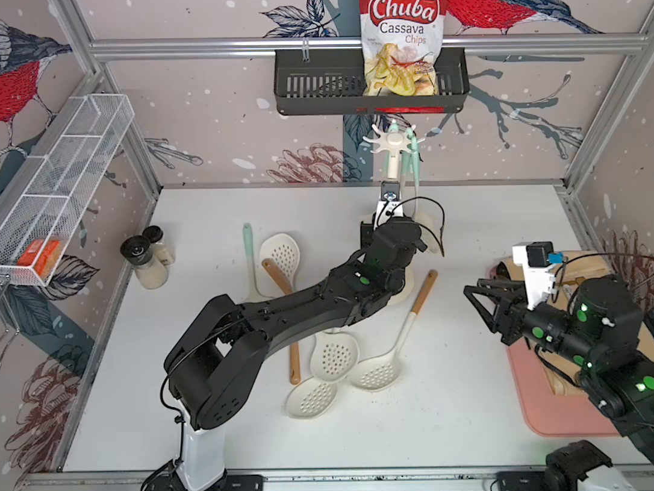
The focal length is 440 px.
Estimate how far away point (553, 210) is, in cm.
117.6
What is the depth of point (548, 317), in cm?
60.2
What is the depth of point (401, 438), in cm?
83.0
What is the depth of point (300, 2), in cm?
91.1
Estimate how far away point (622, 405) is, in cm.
50.5
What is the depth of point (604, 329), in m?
0.522
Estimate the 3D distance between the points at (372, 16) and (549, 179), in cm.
74.8
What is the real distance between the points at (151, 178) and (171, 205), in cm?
9.8
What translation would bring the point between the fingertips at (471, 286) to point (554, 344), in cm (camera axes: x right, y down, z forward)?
7.8, 6.1, -11.3
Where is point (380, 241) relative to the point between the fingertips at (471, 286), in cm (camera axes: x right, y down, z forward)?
-15.2, -7.5, -6.5
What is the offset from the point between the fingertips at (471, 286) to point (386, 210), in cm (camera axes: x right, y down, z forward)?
-13.6, -12.2, 1.7
